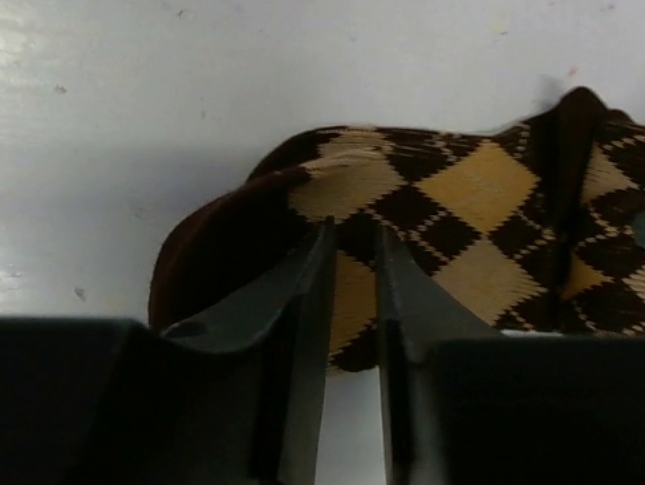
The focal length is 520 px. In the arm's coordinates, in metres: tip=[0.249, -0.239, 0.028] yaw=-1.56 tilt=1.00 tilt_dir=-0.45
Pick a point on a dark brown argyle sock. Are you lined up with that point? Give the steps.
Dark brown argyle sock: at (516, 215)
Spot straight below the gripper: (321, 226)
Gap right in the image ≈ 0.078 m
Gap up in the image ≈ 0.000 m
Image right, in the arm's axes = (cos(yaw), sin(yaw)) = (cos(-1.56), sin(-1.56)) = (0.011, -1.000)
Image up, in the arm's axes = (-sin(yaw), cos(yaw)) = (1.000, 0.011)
Move = gap right × image right + gap up × image up = 0.078 × (0.011, -1.000) + 0.000 × (1.000, 0.011) = (0.001, -0.078) m
New position = tip + move = (0.249, -0.239) + (0.001, -0.078) = (0.250, -0.317) m
Distance to move = √(0.001² + (-0.078)²) = 0.078 m
Lined up (within 0.02 m)? 0.078 ≥ 0.02, so no
